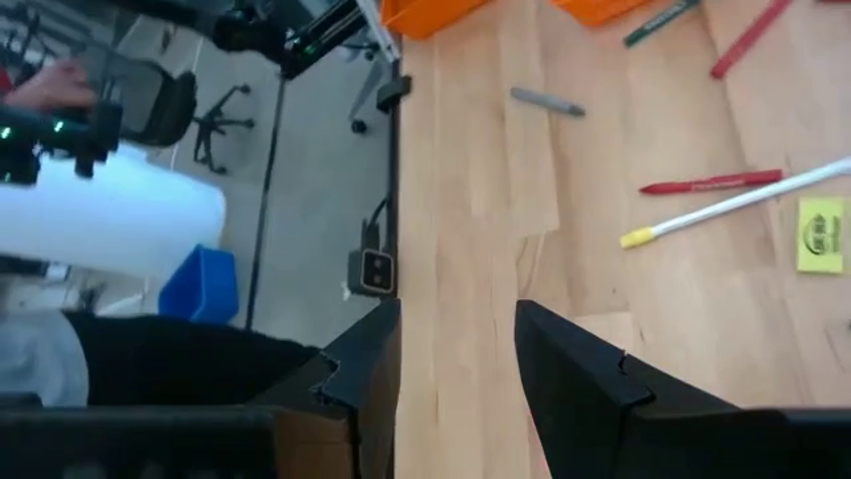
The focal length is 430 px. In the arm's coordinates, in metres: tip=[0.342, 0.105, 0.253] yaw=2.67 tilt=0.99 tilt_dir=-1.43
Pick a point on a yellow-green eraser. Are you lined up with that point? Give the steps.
Yellow-green eraser: pixel (819, 210)
Going straight down, the gripper lands at: (684, 382)
Error right in the image ~ 0.097 m
Error up in the image ~ 0.096 m
Image right, in the arm's axes = (cos(yaw), sin(yaw)) = (cos(2.67), sin(2.67)) = (-0.891, 0.454)
Image up, in the arm's axes = (-sin(yaw), cos(yaw)) = (-0.454, -0.891)
Move = error right * image right + error up * image up = 0.097 * (-0.891, 0.454) + 0.096 * (-0.454, -0.891) = (-0.130, -0.041) m
Target = tip + move = (0.342, 0.105) + (-0.130, -0.041) = (0.212, 0.064) m
Distance to move = sqrt((-0.130)**2 + (-0.041)**2) = 0.136 m
Lined up (within 0.02 m)? 0.136 >= 0.02, so no
